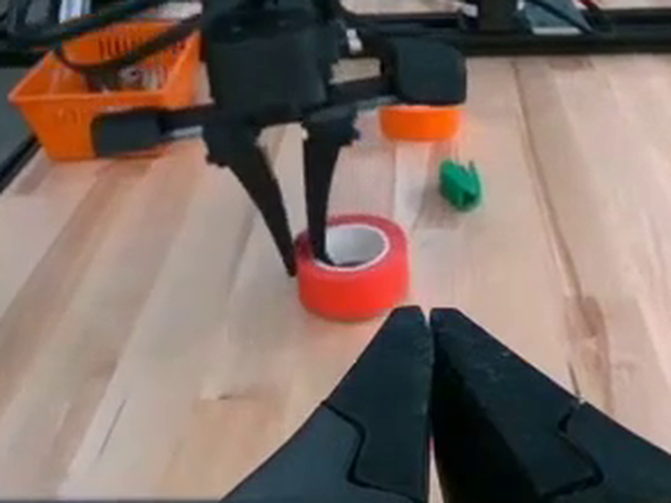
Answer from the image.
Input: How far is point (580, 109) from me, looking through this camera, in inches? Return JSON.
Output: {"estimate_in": 22.5}
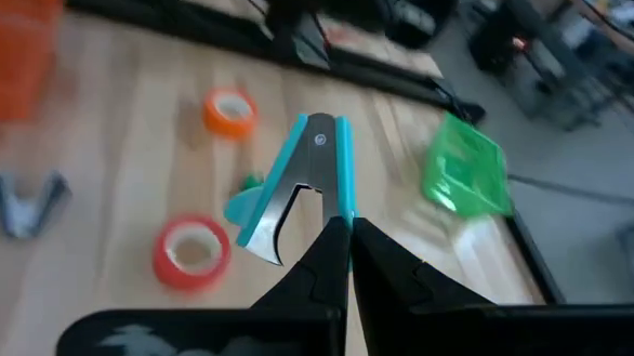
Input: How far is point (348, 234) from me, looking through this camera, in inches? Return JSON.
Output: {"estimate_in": 3.7}
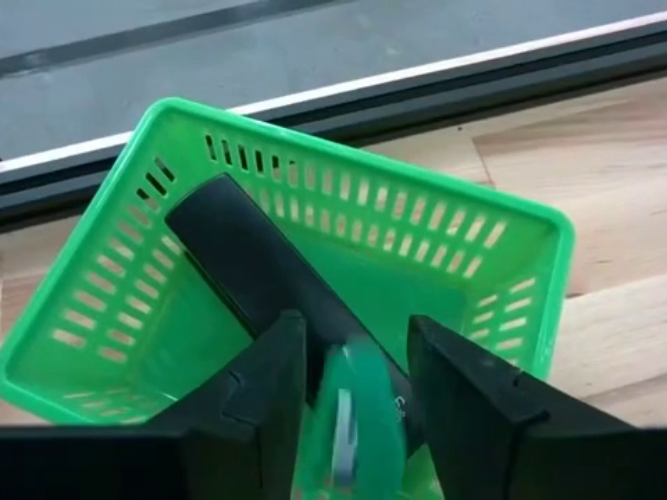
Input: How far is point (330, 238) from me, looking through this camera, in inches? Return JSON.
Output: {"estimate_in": 9.2}
